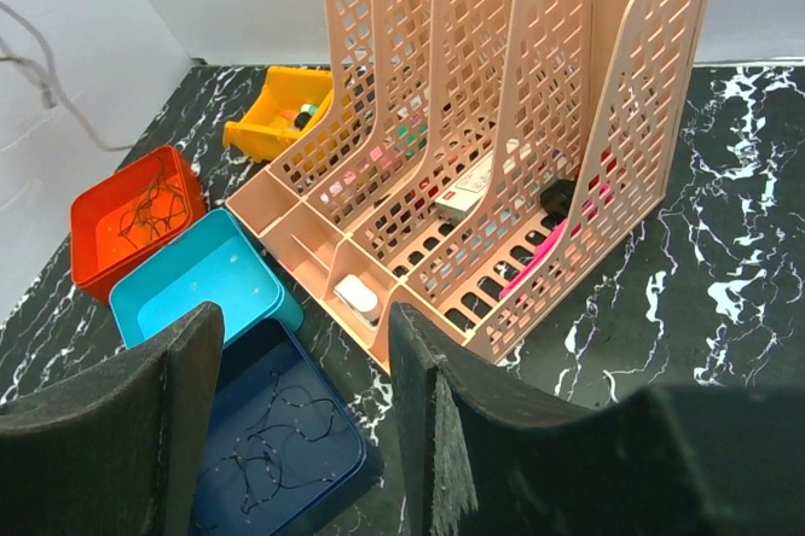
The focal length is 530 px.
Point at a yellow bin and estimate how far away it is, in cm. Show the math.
Location: (262, 134)
Opposite edges: (247, 154), (313, 70)
Size in the image = sqrt((313 - 247)^2 + (154 - 70)^2) = 107 px
Physical size: about 14.7 cm
Distance from the camera = focal length * physical size / size in the image = 530 * 14.7 / 107 = 72.8 cm
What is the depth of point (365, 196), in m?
0.626
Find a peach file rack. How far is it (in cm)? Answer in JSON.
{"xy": [511, 59], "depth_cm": 38.9}
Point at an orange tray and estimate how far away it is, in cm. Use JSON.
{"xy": [145, 204], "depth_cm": 80.4}
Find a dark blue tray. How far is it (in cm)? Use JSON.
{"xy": [295, 446], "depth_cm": 50.9}
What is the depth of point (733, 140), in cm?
51.9
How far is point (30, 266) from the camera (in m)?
0.829
